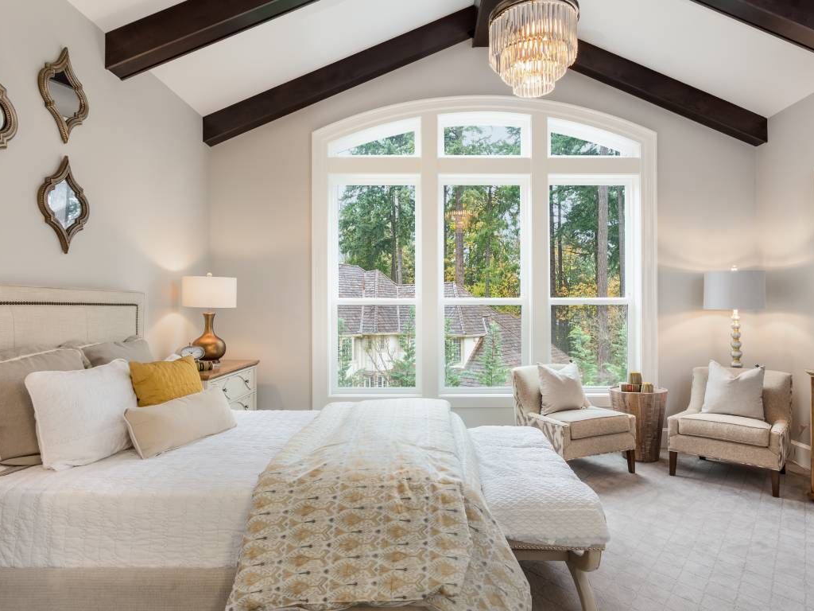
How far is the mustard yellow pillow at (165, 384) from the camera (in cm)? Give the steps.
Endpoints: (132, 386), (199, 372)
Actual size ≈ 31.1 cm
Apparent size = √((199 - 132)² + (386 - 372)²) = 68 px
Focal length ≈ 510 px
Depth = focal length × actual size / apparent size = 510 × 31.1 / 68 = 233.2 cm
